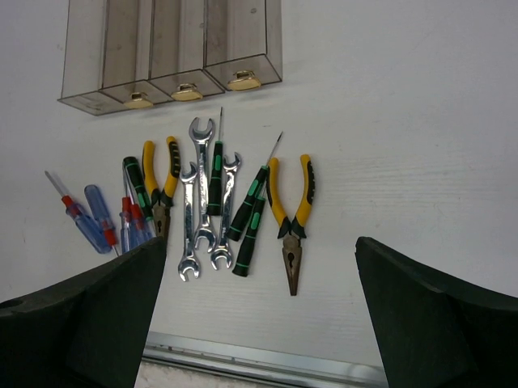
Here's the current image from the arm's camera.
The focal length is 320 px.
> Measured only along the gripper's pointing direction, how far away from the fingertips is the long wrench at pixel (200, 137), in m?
~0.267 m.
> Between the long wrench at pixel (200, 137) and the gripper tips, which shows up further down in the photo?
The gripper tips.
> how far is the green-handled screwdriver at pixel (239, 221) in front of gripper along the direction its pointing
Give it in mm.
~155 mm.
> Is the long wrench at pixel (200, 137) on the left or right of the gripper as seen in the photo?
Left.
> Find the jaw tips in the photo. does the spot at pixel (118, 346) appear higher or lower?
Lower.
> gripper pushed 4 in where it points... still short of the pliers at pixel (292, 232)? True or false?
True.
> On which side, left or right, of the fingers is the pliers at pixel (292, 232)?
Right.
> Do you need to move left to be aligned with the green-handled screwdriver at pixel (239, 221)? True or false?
True.
